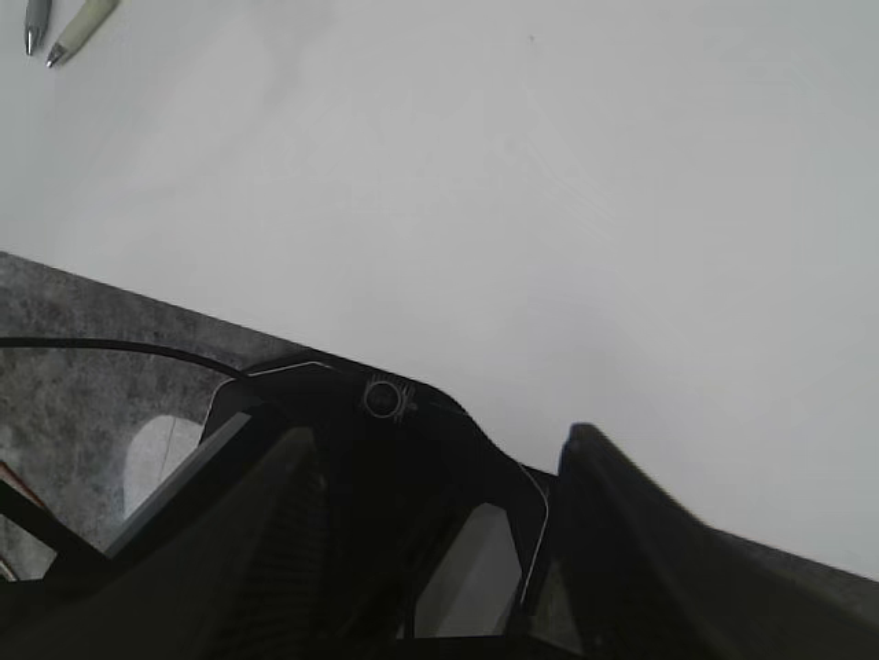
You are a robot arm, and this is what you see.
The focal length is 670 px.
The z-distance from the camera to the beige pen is 15.8 inches.
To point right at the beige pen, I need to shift 8.1 inches left and 2.0 inches up.
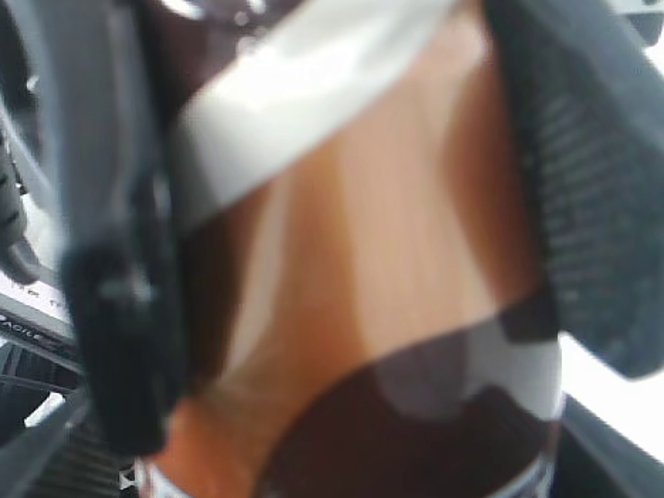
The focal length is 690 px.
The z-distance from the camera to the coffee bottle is 3.0 inches.
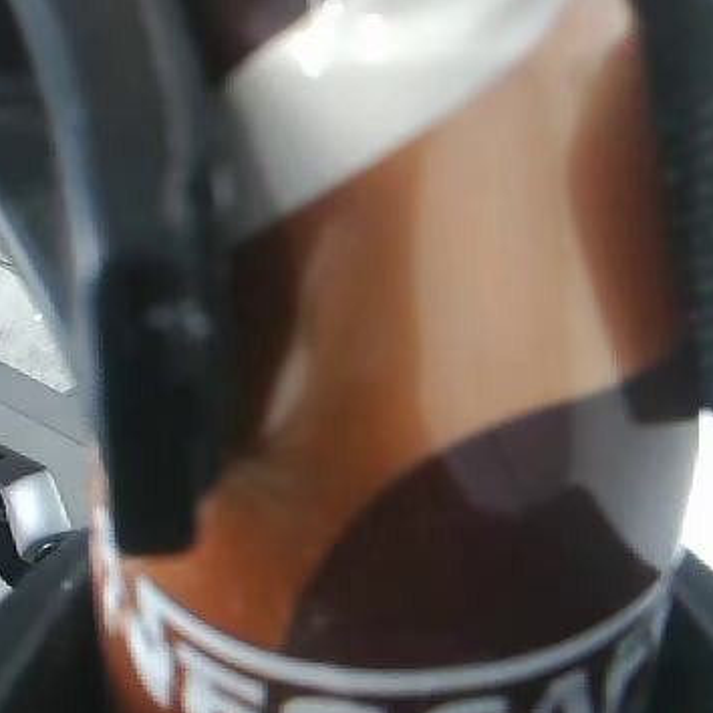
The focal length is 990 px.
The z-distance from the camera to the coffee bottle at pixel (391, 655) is 3.0 inches.
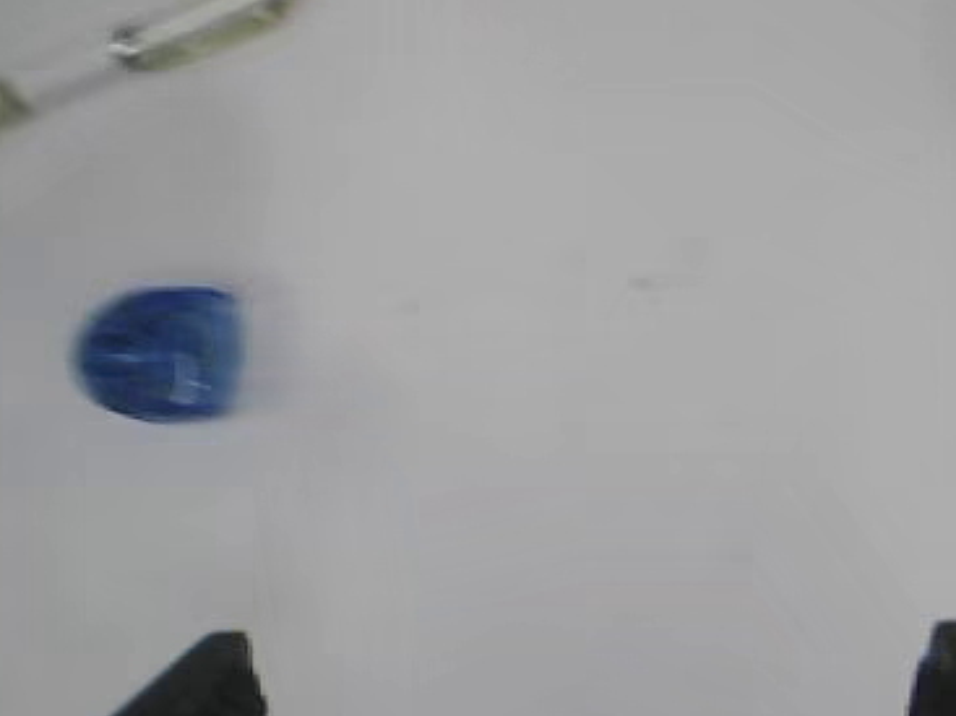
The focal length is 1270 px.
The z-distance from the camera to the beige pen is 14.8 inches.
